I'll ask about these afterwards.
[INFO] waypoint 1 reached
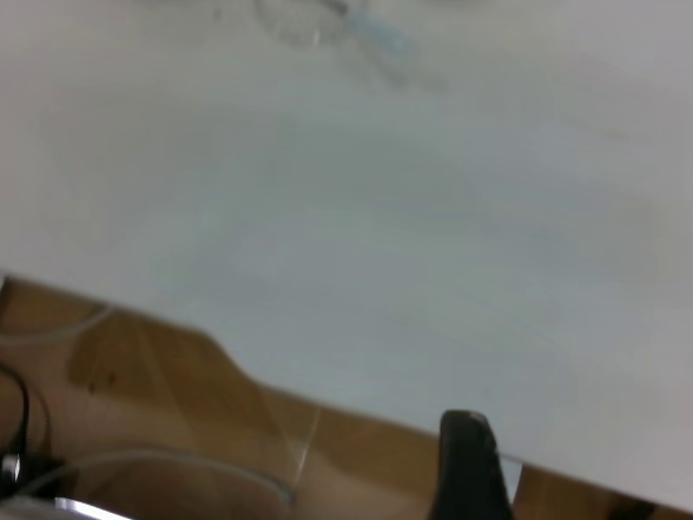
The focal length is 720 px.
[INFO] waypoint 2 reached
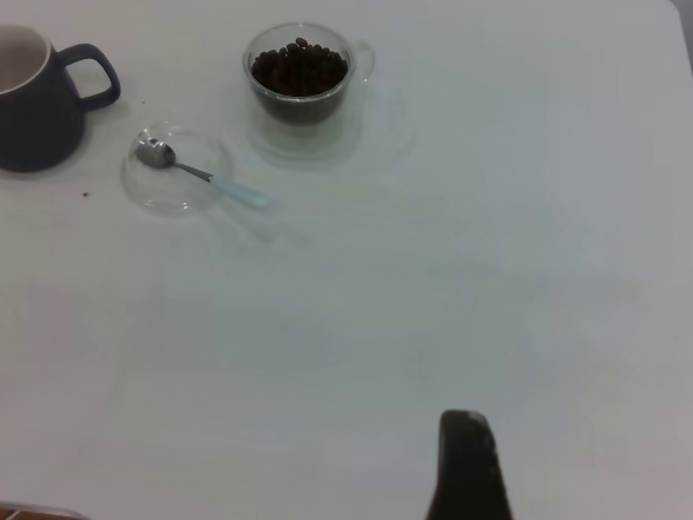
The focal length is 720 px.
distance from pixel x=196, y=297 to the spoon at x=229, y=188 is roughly 101 mm
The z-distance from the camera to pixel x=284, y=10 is 695 mm.
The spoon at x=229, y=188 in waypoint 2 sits 576 mm from the camera.
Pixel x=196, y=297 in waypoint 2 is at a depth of 524 mm.
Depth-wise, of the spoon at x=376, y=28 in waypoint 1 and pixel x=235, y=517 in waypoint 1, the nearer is the spoon at x=376, y=28 in waypoint 1.
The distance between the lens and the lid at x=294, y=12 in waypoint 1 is 544 mm.
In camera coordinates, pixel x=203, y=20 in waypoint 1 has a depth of 546 mm.
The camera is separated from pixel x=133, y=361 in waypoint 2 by 496 mm.
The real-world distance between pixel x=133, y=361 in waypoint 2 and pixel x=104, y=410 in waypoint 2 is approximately 38 mm.
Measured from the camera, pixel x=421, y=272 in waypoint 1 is 477 mm away.
